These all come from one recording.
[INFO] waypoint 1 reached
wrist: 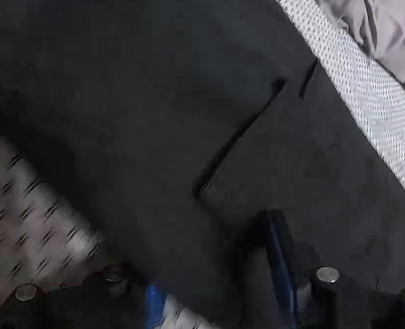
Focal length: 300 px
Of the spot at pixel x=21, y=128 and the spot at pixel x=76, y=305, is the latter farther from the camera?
no

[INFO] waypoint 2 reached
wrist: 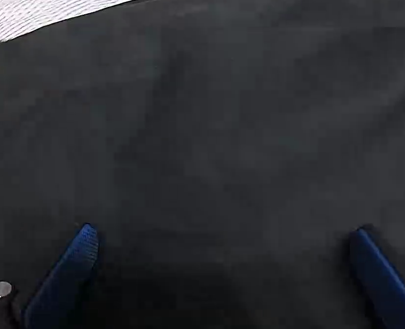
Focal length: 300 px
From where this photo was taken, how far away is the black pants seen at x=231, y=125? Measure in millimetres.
160

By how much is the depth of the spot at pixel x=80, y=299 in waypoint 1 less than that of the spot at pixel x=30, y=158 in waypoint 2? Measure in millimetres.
84

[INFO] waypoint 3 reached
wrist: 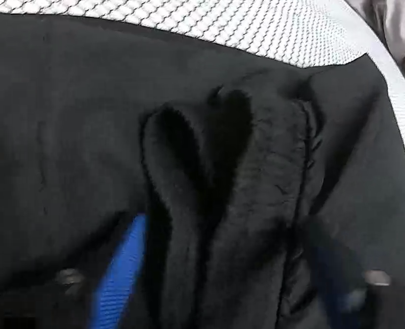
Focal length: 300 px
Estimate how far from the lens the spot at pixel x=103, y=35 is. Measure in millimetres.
154

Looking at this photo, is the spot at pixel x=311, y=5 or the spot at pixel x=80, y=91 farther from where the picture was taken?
spot at pixel x=311, y=5

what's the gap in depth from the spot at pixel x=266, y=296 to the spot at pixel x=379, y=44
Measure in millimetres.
459

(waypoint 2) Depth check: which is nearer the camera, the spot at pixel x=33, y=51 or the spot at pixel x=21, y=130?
spot at pixel x=21, y=130

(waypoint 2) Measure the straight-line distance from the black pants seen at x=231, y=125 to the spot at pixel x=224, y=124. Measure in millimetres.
4

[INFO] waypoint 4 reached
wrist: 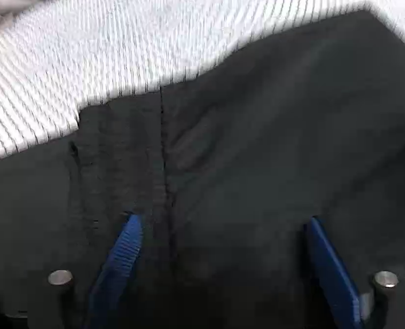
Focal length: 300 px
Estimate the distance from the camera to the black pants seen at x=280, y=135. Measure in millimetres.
175

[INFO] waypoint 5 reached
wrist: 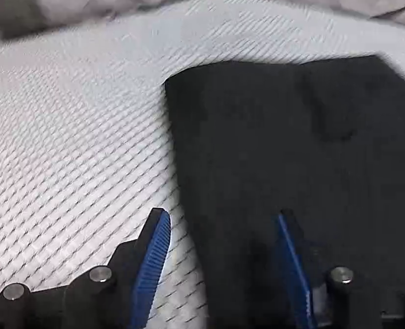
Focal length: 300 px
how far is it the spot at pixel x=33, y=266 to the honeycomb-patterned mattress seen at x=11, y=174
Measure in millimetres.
89

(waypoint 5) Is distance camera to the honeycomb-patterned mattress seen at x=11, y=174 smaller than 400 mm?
yes

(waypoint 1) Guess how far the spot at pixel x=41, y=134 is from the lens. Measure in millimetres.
111

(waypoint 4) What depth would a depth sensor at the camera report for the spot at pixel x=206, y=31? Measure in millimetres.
297

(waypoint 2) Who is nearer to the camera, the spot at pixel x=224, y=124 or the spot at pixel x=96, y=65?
spot at pixel x=224, y=124

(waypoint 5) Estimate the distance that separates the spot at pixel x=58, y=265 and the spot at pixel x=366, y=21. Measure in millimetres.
745

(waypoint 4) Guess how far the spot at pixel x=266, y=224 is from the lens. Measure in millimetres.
147

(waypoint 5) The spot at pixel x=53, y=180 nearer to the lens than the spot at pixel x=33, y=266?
no

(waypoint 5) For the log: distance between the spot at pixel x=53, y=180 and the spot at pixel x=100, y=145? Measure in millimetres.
52

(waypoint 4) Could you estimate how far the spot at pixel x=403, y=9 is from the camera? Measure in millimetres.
358

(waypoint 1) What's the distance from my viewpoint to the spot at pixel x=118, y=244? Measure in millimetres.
118

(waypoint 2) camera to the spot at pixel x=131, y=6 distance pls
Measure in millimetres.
222

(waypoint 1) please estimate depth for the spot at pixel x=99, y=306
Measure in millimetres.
70

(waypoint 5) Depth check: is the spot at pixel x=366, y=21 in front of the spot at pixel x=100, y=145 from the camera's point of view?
no

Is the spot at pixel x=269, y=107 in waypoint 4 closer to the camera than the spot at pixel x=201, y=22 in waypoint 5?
yes

